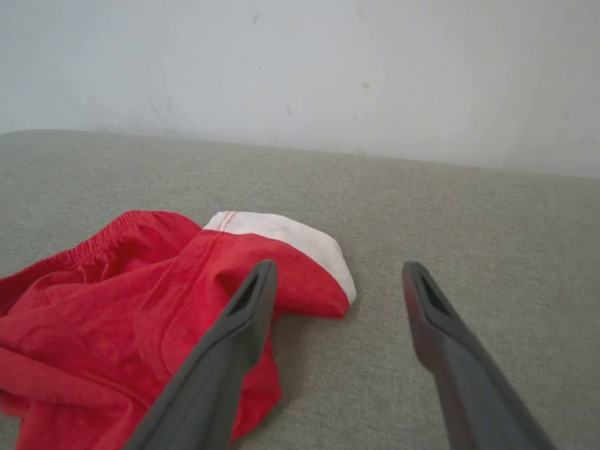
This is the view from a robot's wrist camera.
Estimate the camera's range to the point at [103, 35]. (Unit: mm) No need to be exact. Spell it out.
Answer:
Five hundred sixty-four millimetres.
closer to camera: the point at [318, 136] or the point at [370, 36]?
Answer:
The point at [370, 36].
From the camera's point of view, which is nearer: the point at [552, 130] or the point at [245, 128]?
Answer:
The point at [552, 130].
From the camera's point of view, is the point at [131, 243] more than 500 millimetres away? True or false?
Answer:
False.
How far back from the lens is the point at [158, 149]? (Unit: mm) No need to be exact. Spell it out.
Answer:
Four hundred sixty-five millimetres.
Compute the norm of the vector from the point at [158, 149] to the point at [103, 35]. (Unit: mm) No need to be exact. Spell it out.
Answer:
Two hundred sixty-two millimetres.
